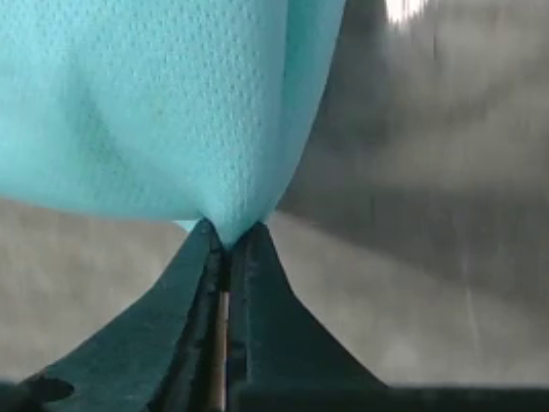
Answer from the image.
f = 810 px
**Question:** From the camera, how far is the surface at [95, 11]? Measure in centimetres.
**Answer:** 12.7 centimetres.

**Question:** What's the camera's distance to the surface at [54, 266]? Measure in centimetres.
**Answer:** 19.9 centimetres.

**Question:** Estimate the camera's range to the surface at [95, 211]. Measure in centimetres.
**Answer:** 16.0 centimetres.

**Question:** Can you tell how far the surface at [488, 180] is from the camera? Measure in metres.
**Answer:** 0.138 metres.

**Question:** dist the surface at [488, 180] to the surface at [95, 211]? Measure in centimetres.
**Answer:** 7.5 centimetres.

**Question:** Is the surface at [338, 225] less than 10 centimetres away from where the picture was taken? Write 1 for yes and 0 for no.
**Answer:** 0

